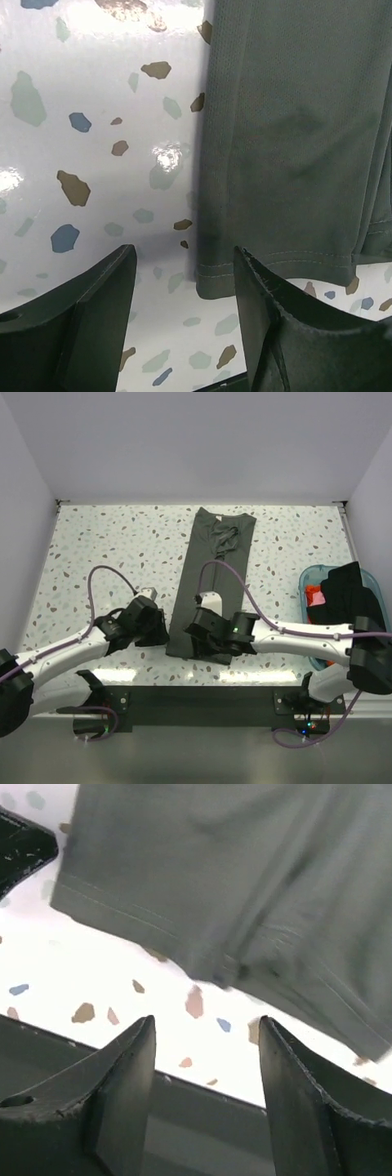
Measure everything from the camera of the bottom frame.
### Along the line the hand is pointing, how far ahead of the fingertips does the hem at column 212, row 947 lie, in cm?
6.0 centimetres.

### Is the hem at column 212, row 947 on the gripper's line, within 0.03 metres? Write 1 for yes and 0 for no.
1

